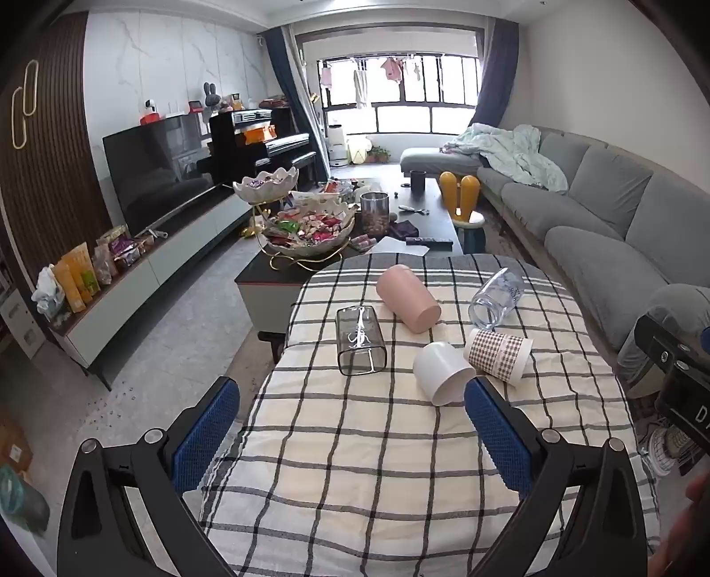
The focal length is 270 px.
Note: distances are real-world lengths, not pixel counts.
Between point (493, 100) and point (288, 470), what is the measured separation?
369.2 cm

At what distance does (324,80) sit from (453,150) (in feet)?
8.114

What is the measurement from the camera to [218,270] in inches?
66.78

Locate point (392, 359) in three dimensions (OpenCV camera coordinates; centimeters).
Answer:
(5.9, 8.7, 39.8)

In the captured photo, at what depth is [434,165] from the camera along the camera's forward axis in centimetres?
221.7

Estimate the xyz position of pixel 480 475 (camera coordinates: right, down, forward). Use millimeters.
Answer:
(148, 200, 242)

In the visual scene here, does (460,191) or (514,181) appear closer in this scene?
(460,191)

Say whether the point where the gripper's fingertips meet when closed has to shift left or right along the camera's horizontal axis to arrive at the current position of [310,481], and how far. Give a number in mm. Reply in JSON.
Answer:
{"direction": "left", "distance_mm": 47}

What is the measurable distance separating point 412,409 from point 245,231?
2.094 m

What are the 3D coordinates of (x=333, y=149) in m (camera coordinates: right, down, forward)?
(-0.336, -2.643, 4.227)

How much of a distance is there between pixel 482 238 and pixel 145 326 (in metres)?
2.108

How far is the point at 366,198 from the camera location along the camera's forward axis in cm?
90.2

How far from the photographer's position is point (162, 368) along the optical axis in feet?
3.407

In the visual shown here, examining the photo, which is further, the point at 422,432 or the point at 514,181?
the point at 514,181

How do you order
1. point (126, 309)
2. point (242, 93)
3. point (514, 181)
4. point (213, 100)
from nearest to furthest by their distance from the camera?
point (126, 309) < point (514, 181) < point (213, 100) < point (242, 93)

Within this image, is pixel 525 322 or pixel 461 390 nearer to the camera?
pixel 461 390

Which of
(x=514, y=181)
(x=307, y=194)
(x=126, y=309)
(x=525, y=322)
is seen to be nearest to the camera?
(x=525, y=322)

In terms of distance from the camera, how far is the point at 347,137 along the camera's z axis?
4.113 metres

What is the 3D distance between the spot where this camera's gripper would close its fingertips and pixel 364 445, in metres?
0.214

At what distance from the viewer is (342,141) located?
4.123 m

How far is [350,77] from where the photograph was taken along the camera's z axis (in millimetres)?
3225

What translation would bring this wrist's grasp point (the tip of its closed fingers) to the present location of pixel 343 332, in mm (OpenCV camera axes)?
(-12, 8, 245)

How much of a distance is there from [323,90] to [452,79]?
211.2 centimetres

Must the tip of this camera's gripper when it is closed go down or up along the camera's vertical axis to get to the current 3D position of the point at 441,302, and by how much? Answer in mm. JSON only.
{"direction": "up", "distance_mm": 32}

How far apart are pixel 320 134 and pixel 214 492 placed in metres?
3.683

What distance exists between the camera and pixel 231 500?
23.1 cm

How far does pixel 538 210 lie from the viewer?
1116 mm
